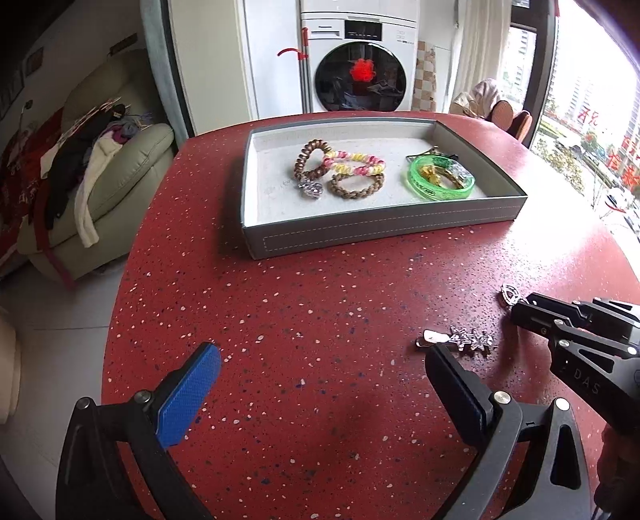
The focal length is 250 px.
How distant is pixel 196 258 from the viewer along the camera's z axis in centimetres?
20.1

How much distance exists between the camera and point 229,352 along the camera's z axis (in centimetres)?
15.0

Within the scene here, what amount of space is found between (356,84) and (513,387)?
137.5cm

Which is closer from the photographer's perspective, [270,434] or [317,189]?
[270,434]

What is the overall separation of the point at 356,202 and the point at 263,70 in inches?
47.72

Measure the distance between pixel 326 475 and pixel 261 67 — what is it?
4.656 ft

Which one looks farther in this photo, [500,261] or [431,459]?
[500,261]

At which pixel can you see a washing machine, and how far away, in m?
[360,72], 0.941 m

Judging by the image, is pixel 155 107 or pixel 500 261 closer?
pixel 500 261

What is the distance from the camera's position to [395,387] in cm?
13.2

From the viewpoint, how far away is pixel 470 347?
13.5 cm

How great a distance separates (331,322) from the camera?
16.0cm

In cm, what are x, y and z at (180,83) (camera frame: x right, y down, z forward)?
(-57.4, -76.8, 64.5)

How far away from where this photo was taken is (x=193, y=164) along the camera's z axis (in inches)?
12.56

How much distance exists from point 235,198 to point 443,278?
22.3cm

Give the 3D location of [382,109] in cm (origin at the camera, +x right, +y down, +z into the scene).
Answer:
(33.2, -90.8, 112.4)

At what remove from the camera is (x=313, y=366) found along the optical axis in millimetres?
143

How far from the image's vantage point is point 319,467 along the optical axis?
0.347ft
